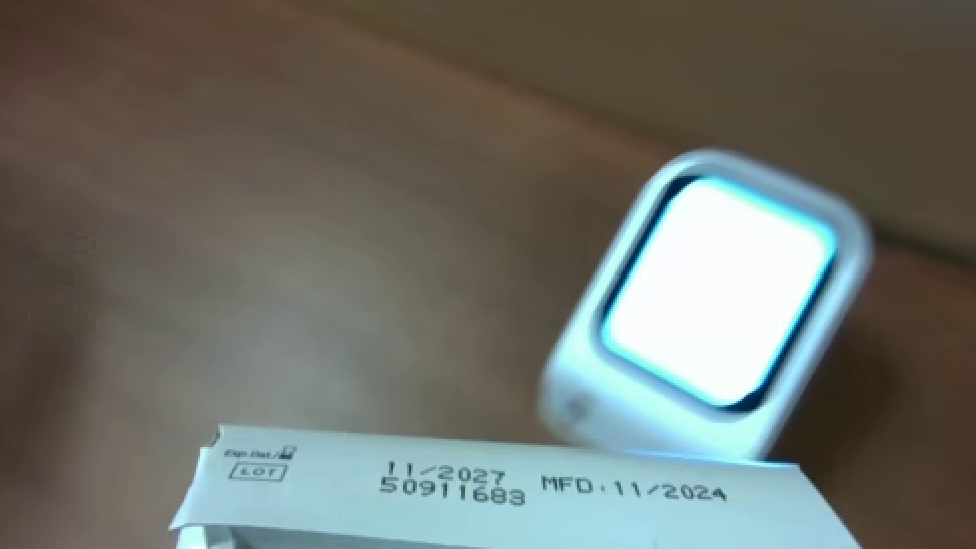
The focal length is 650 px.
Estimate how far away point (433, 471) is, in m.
0.077
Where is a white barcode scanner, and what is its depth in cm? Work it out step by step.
Pixel: (720, 291)
Edges: (601, 263), (806, 377)
Size in pixels = sqrt((806 - 601)^2 + (377 - 263)^2) = 235 px
Physical size ≈ 9.1 cm
Distance from the camera = focal length * physical size / size in pixels = 650 * 9.1 / 235 = 25.2 cm
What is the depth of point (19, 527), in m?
0.318
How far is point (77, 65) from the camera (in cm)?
45.6
